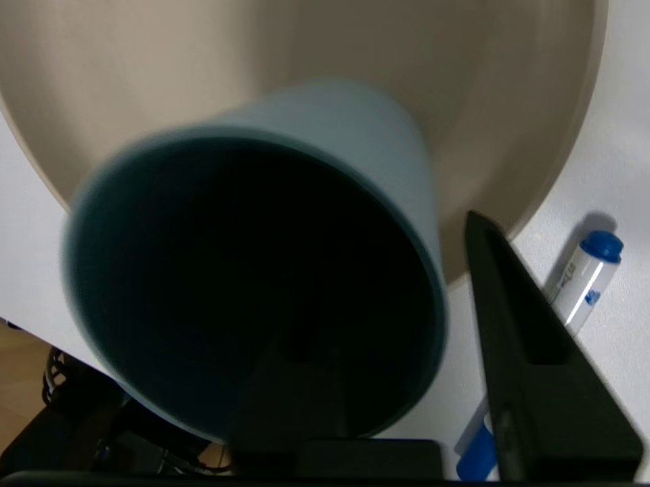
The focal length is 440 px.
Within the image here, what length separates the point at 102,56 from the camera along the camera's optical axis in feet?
0.638

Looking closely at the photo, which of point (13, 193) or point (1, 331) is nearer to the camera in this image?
point (13, 193)

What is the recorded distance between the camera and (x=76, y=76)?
195 millimetres

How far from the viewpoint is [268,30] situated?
177mm

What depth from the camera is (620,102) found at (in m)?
0.152

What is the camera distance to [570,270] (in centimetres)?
17.4

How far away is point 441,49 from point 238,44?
0.081 meters

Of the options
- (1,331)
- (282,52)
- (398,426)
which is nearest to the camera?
(282,52)

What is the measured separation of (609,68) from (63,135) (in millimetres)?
216

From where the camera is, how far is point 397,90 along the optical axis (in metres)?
0.171

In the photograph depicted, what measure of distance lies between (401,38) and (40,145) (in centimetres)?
14.8

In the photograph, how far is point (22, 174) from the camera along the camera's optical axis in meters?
0.239

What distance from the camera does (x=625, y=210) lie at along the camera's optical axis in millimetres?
165

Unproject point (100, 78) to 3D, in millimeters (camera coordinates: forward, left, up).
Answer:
(197, 94, 70)

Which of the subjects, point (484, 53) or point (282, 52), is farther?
point (282, 52)

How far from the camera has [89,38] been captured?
0.192 meters

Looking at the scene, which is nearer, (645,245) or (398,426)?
(645,245)

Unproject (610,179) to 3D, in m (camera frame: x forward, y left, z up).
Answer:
(0.162, -0.112, 0.025)

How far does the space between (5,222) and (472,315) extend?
249mm

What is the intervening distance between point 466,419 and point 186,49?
0.219 metres

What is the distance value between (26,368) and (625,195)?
1662 millimetres

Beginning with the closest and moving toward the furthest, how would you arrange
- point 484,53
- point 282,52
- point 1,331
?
point 484,53
point 282,52
point 1,331

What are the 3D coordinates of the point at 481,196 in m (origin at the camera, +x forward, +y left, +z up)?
(0.173, -0.063, 0.019)
